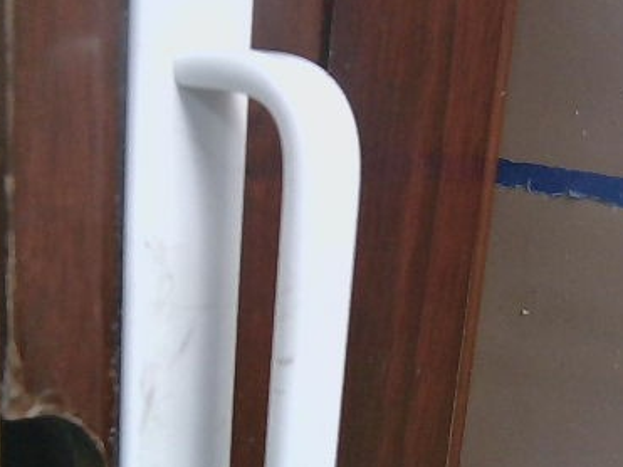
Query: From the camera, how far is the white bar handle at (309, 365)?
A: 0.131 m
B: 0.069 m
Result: A
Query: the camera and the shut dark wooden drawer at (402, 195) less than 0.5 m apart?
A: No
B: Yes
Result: B
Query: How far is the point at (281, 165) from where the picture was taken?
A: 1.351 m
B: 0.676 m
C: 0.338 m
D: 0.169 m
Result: D
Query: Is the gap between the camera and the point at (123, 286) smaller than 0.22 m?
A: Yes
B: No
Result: A
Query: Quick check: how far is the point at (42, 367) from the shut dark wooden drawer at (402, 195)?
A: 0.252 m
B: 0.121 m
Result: B
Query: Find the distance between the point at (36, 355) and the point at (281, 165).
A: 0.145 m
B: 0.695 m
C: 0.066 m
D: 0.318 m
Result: C
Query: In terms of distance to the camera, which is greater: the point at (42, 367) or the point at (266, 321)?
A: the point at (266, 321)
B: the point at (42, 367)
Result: A
